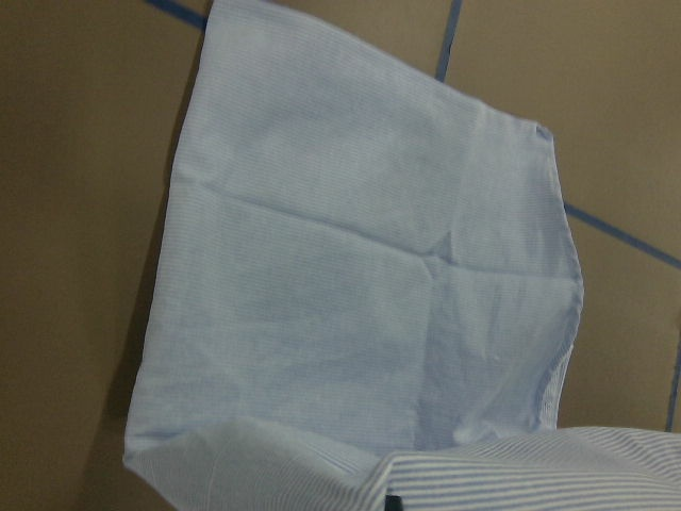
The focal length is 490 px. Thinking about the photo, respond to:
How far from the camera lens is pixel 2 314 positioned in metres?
0.283

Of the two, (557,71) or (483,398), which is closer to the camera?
(483,398)

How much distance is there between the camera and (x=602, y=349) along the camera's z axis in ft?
1.644

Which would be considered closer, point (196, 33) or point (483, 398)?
point (196, 33)

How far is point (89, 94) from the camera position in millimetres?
302

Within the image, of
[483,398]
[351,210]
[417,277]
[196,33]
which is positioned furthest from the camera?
[483,398]

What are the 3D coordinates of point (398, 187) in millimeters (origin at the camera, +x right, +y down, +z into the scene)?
(46, -57, 397)

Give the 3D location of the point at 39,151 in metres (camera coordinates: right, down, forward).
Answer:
(-0.178, -0.063, 0.292)

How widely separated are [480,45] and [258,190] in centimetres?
24.9

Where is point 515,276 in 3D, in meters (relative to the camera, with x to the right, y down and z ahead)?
(0.155, 0.016, 0.440)

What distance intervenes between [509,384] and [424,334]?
0.105m

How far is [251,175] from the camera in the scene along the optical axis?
0.341m

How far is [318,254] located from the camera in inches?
14.27

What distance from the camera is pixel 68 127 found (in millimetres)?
298

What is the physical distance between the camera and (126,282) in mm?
309

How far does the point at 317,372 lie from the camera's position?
0.362 m

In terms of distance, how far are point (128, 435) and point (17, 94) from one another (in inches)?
8.42

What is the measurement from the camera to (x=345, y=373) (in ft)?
1.220

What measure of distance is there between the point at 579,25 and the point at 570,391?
0.365 m

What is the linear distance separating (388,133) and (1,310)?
0.947 ft

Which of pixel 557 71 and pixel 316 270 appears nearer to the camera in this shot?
pixel 316 270

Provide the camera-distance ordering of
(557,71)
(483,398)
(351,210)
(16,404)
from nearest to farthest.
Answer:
(16,404), (351,210), (483,398), (557,71)

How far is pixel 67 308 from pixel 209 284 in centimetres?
8.3
